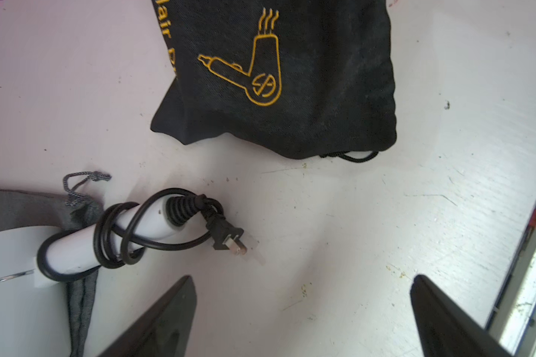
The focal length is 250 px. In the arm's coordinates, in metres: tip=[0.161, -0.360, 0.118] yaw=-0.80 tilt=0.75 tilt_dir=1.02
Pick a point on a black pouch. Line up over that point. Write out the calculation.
Black pouch: pixel (275, 24)
Going straight down, the gripper lands at: (333, 253)
Gap right in the image ≈ -0.032 m
Gap up in the image ≈ 0.157 m
Image right, in the arm's axes = (cos(yaw), sin(yaw)) = (cos(-0.80), sin(-0.80)) = (0.697, -0.717)
Image up, in the arm's axes = (-sin(yaw), cos(yaw)) = (0.717, 0.697)
Move = gap right × image right + gap up × image up = -0.032 × (0.697, -0.717) + 0.157 × (0.717, 0.697) = (0.090, 0.132) m
Goal = tip + move = (0.161, -0.360) + (0.090, 0.132) = (0.251, -0.228) m
Distance to move = √(0.090² + 0.132²) = 0.160 m
Lined up before moving (within 0.02 m)? 0.160 ≥ 0.02, so no
